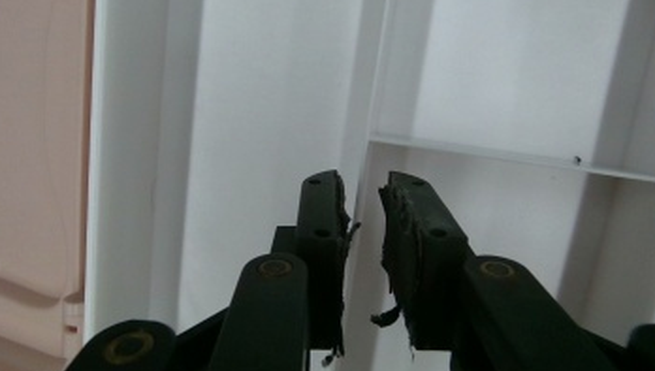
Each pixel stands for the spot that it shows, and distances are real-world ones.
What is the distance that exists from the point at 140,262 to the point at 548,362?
142 mm

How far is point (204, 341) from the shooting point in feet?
0.198

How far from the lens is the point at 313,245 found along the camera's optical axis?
0.249 ft

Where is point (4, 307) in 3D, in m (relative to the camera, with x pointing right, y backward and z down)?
(-0.136, -0.171, 0.051)

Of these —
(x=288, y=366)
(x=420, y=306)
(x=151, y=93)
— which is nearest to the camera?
(x=288, y=366)

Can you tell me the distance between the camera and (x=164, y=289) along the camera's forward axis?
16.7 cm

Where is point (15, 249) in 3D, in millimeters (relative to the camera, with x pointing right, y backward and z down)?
(-133, -174, 27)

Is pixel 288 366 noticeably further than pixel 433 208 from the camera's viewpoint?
No

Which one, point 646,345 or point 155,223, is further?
point 155,223

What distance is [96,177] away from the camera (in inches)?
4.96

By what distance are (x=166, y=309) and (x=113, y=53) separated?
0.102m

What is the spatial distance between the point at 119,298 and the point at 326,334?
3.86 inches

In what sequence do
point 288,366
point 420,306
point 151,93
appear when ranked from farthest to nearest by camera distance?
point 151,93 → point 420,306 → point 288,366

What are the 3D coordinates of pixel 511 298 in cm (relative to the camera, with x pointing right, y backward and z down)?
(2.7, -5.9, 1.6)

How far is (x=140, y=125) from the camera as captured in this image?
0.141 metres

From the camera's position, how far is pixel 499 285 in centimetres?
6.3

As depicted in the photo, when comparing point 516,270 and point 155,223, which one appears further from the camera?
point 155,223

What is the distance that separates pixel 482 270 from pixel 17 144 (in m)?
0.185

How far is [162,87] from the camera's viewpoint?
0.150m

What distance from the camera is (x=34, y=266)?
17.2 cm

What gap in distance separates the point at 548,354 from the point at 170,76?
0.147m

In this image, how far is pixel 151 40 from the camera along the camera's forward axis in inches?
5.52
